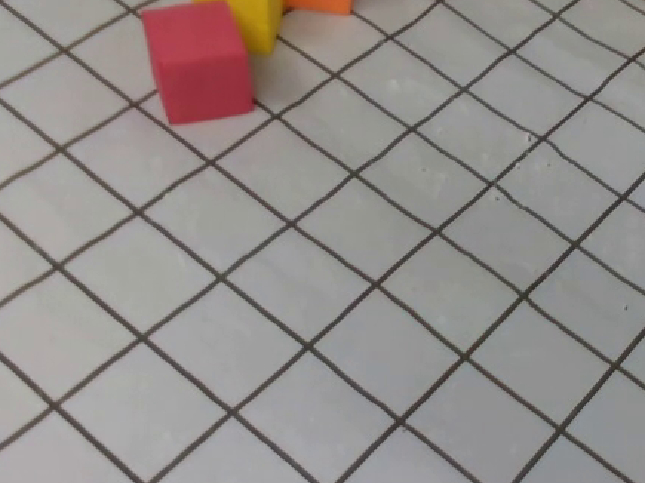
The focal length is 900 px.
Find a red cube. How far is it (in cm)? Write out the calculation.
Pixel: (196, 46)
Edges: (153, 70), (246, 52)
Apparent size = √((246 − 153)² + (70 − 52)²) = 95 px
Physical size ≈ 3.9 cm
Depth = focal length × physical size ÷ apparent size = 900 × 3.9 ÷ 95 = 36.9 cm
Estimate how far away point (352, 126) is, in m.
0.41
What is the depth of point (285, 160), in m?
0.40
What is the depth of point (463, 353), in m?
0.36
